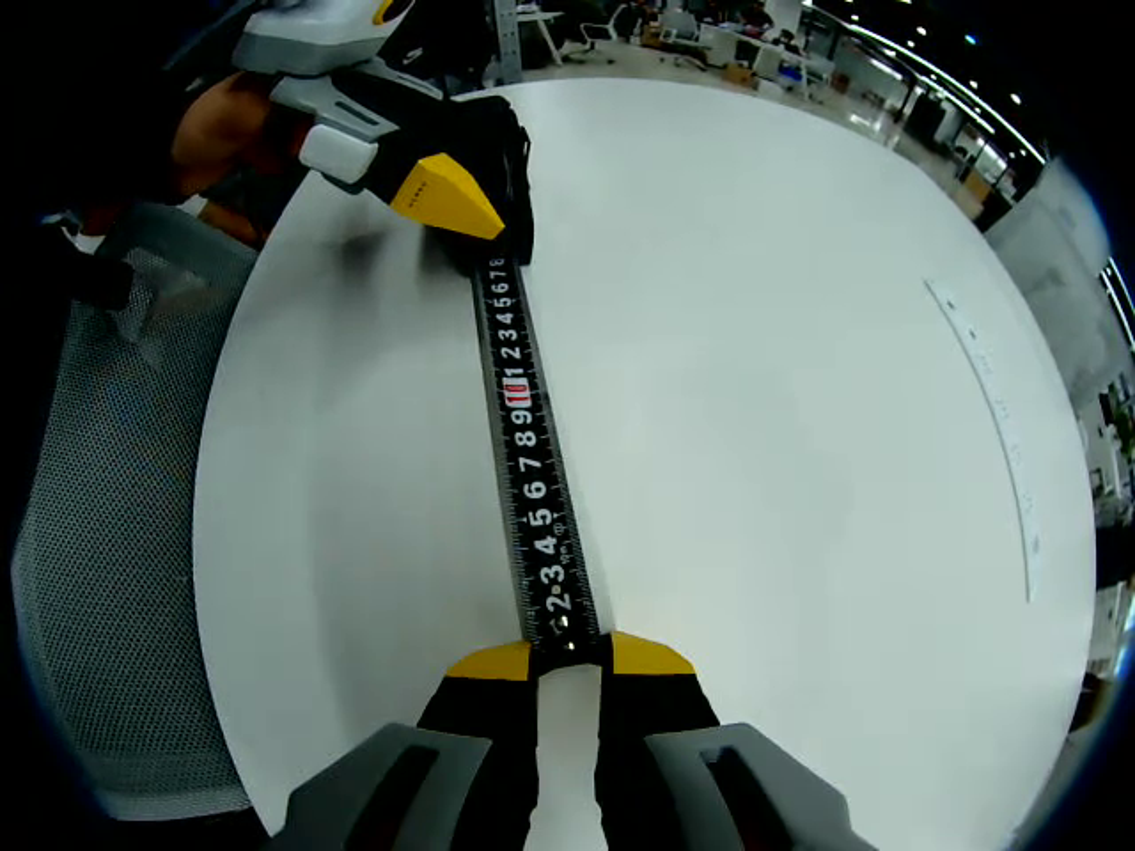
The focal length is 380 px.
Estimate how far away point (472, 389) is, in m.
0.15
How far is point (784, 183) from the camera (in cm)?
21.5
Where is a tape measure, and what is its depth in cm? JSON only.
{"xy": [550, 571], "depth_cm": 11.1}
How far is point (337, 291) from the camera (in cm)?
17.5
